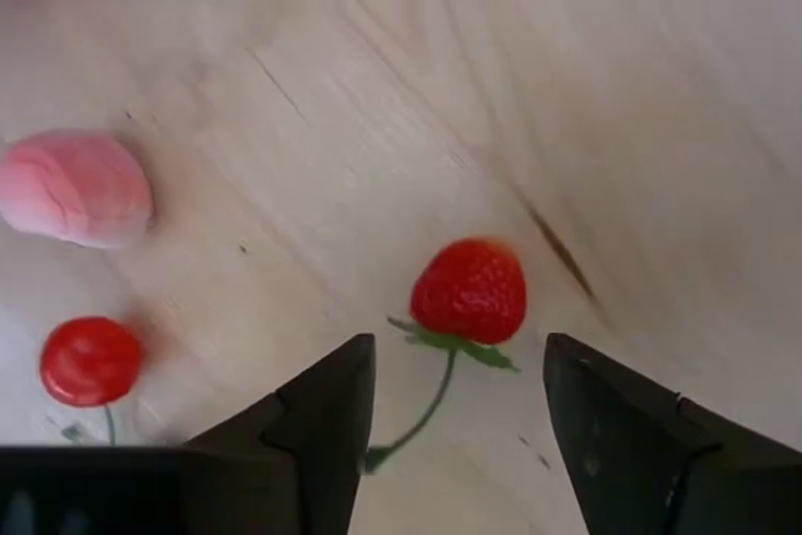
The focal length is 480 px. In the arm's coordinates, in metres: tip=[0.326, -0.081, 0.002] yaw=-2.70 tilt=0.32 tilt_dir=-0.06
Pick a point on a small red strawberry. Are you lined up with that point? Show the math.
Small red strawberry: at (471, 290)
Going straight down, the gripper lands at: (471, 344)
Error right in the picture ≈ 0.002 m
Error up in the picture ≈ 0.017 m
Picture right, in the arm's axes = (cos(yaw), sin(yaw)) = (cos(-2.70), sin(-2.70)) = (-0.904, -0.427)
Picture up, in the arm's axes = (-sin(yaw), cos(yaw)) = (0.427, -0.904)
Move = error right × picture right + error up × picture up = 0.002 × (-0.904, -0.427) + 0.017 × (0.427, -0.904) = (0.005, -0.016) m
Goal = tip + move = (0.326, -0.081) + (0.005, -0.016) = (0.331, -0.097) m
Length of the move = √(0.005² + (-0.016)²) = 0.017 m
Lined up (within 0.02 m)? 0.017 < 0.02, so yes
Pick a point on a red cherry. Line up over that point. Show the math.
Red cherry: at (89, 358)
Going straight down, the gripper lands at: (471, 344)
Error right in the picture ≈ -0.102 m
Error up in the picture ≈ -0.007 m
Picture right, in the arm's axes = (cos(yaw), sin(yaw)) = (cos(-2.70), sin(-2.70)) = (-0.904, -0.427)
Picture up, in the arm's axes = (-sin(yaw), cos(yaw)) = (0.427, -0.904)
Move = error right × picture right + error up × picture up = -0.102 × (-0.904, -0.427) + (-0.007) × (0.427, -0.904) = (0.089, 0.050) m
Goal = tip + move = (0.326, -0.081) + (0.089, 0.050) = (0.415, -0.031) m
Length of the move = √(0.089² + 0.050²) = 0.102 m
Lined up before moving (within 0.02 m)? 0.102 ≥ 0.02, so no
